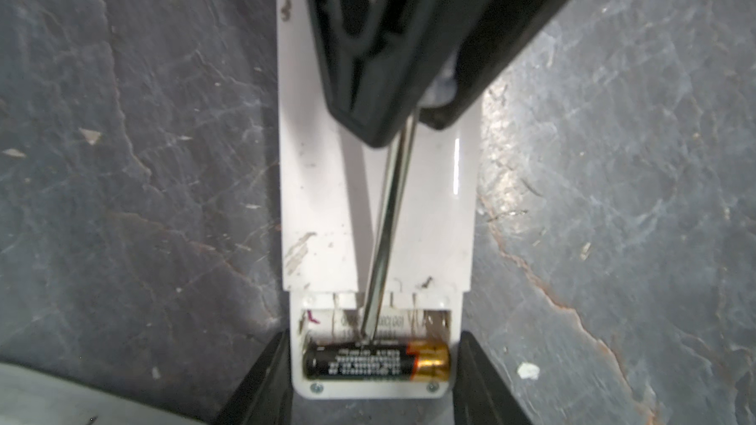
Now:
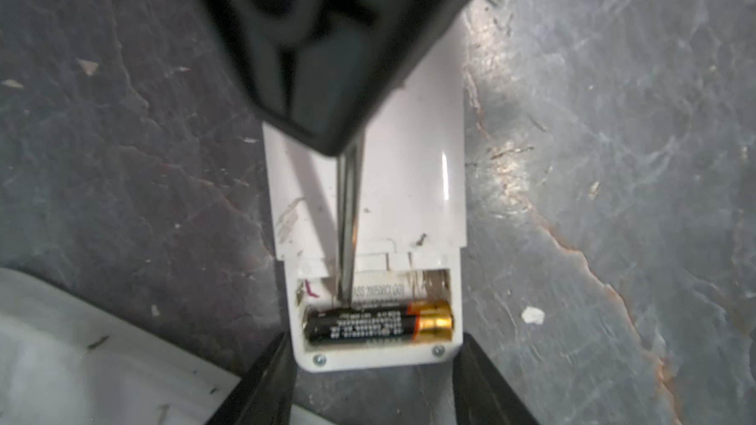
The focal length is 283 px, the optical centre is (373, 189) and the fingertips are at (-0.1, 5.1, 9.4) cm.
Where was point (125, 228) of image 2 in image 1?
[126, 292]
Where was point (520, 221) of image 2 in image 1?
[516, 281]
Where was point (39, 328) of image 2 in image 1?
[25, 422]
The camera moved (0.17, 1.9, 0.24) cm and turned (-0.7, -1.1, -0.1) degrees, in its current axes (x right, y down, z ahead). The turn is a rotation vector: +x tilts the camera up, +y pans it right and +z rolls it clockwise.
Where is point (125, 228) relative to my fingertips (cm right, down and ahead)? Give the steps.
In image 1: (126, 292)
Lens distortion: small
Corrected for the turn = (126, 292) rotated by (0.7, 1.1, 0.1) degrees = (136, 286)
Parallax in y = 286 - 228 = 58 px
Pixels from centre = 286 - 189 = 97 px
Depth = (focal length * move down - pixels from centre * move ahead) / parallax = (283 * 1.9 - 97 * 0.24) / 58 = (537.7 - 23.28) / 58 = 514.42 / 58 = 8.9 cm
Right of the camera = (x - centre x) * depth / focal length = (125 - 373) * 8.9 / 283 = -7.8 cm
Down from the camera = (y - centre y) * depth / focal length = (228 - 189) * 8.9 / 283 = 1.2 cm
From the fingertips = (right, down, depth) - fingertips = (-7.8, 1.2, 8.9) - (-0.1, 5.1, 9.4) = (-7.7, -3.9, -0.5) cm
Between the fingers? no
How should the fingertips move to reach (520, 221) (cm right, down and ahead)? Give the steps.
In image 1: (516, 281)
Lens distortion: small
Corrected for the turn = (516, 281) rotated by (0.7, 1.1, 0.1) degrees = (522, 278)
Parallax in y = 278 - 221 = 57 px
Pixels from centre = 278 - 189 = 89 px
Depth = (focal length * move down - pixels from centre * move ahead) / parallax = (283 * 1.9 - 89 * 0.24) / 57 = (537.7 - 21.36) / 57 = 516.34 / 57 = 9.1 cm
Right of the camera = (x - centre x) * depth / focal length = (520 - 373) * 9.1 / 283 = 4.7 cm
Down from the camera = (y - centre y) * depth / focal length = (221 - 189) * 9.1 / 283 = 1.0 cm
From the fingertips = (right, down, depth) - fingertips = (4.7, 1.0, 9.1) - (-0.1, 5.1, 9.4) = (4.8, -4.1, -0.3) cm
Between the fingers? no
